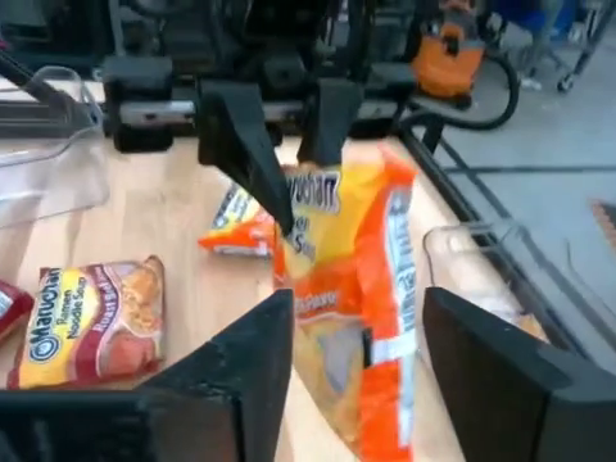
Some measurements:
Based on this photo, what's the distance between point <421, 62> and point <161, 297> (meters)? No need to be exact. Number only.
2.8
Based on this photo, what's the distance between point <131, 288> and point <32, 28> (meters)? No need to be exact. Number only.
2.6
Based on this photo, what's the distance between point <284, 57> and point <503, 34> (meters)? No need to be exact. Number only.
3.9
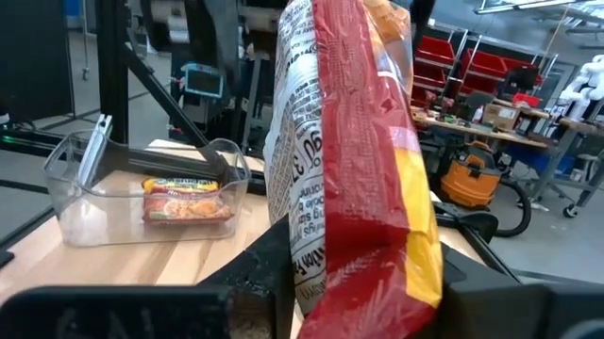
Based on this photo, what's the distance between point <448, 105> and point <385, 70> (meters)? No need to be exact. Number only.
3.4
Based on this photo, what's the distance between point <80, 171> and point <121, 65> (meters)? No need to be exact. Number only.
0.2
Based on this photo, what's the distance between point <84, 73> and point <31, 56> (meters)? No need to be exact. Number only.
1.6
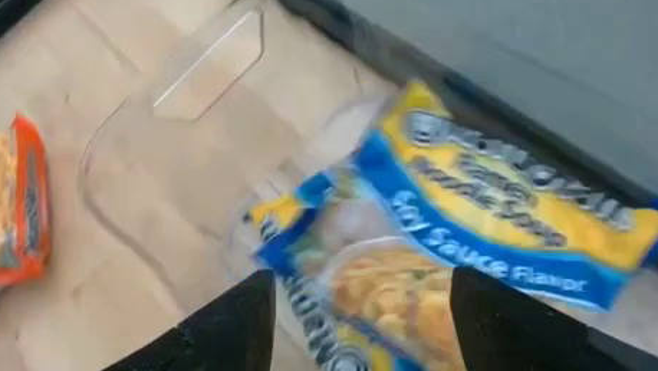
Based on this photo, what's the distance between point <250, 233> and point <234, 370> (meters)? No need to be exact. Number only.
0.2
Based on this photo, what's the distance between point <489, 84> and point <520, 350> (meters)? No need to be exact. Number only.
0.2
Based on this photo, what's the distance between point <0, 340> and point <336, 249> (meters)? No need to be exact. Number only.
0.3
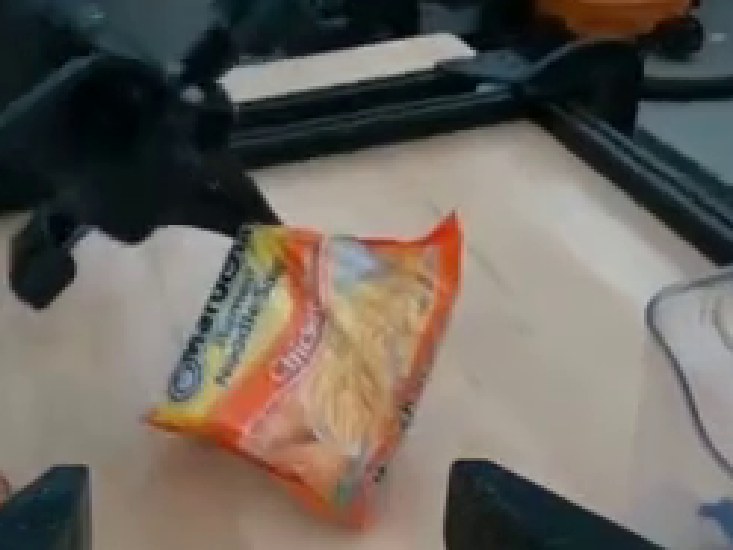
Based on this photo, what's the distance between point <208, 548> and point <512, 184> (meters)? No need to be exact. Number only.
0.3
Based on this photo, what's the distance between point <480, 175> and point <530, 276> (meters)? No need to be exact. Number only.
0.1
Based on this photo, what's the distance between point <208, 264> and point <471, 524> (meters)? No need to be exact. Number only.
0.5
